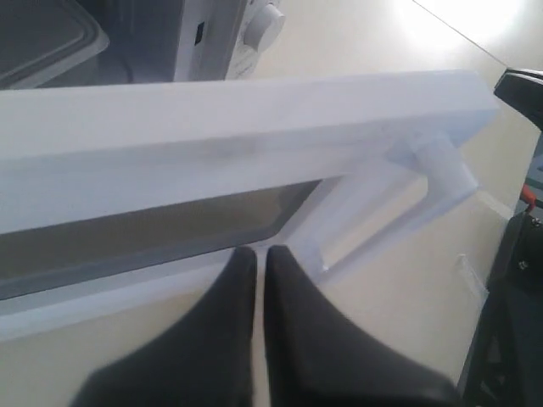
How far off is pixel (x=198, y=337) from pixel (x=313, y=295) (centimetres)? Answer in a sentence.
Measured point to point, pixel (x=313, y=295) and pixel (x=198, y=337) are 3.0 centimetres apart.
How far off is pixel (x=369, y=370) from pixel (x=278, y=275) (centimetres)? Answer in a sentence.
Measured point to point, pixel (x=278, y=275) and pixel (x=369, y=370) are 4.2 centimetres apart.
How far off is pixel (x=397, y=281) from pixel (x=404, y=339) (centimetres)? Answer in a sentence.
Measured point to point, pixel (x=404, y=339) and pixel (x=397, y=281) are 5.7 centimetres apart.
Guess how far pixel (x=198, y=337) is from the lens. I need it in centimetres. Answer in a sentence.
Pixel (x=198, y=337) is at a depth of 7.0 centimetres.
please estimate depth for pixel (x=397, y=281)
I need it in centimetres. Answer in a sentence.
In camera coordinates, pixel (x=397, y=281) has a depth of 43.7 centimetres.
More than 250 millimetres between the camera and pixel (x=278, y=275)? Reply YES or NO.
NO
